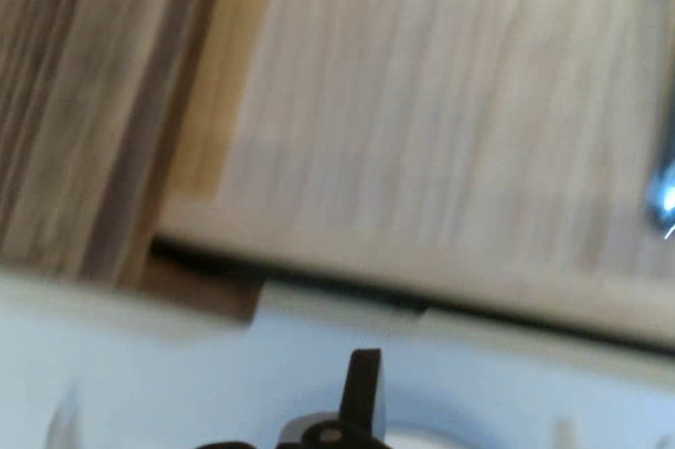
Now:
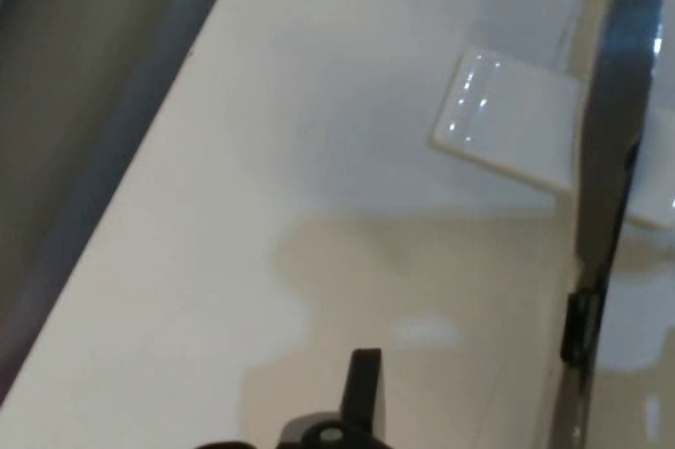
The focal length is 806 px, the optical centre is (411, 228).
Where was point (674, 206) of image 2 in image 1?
out of view
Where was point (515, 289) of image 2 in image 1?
out of view
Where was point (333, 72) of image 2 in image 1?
out of view
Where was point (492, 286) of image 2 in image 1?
out of view
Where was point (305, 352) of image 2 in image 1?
out of view
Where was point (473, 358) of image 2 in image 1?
out of view
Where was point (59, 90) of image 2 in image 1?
out of view
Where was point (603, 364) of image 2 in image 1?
out of view
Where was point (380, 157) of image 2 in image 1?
out of view
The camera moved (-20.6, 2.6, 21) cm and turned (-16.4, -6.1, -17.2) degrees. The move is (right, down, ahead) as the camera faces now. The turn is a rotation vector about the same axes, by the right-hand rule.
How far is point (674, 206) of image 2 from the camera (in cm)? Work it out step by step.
Match in image 1: out of view, so can't triangulate
Estimated depth ~ 22.3 cm
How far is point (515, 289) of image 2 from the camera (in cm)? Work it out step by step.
Match in image 1: out of view, so can't triangulate
Estimated depth ~ 24.7 cm
